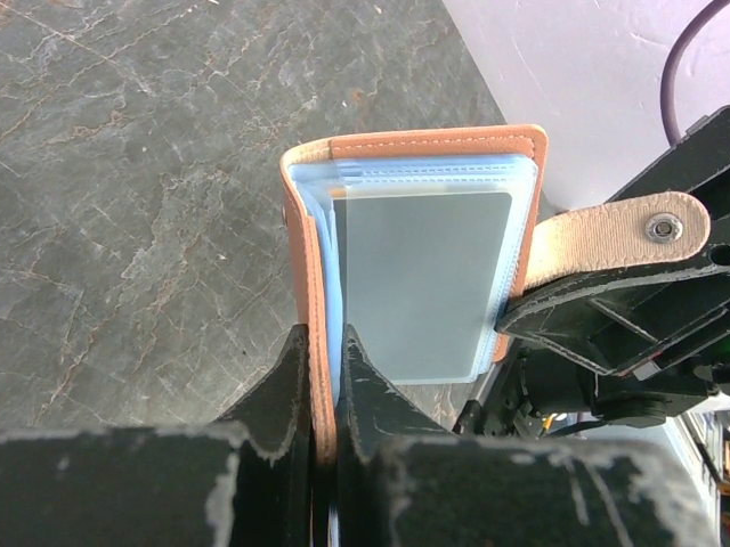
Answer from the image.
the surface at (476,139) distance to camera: 13.4 centimeters
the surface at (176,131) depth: 28.9 centimeters
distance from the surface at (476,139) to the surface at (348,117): 29.4 centimeters
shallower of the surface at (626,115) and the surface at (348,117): the surface at (348,117)
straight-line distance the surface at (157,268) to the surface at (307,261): 17.6 centimeters
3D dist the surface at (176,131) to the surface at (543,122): 51.6 centimeters
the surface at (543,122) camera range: 65.6 centimeters
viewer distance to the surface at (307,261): 11.5 centimeters
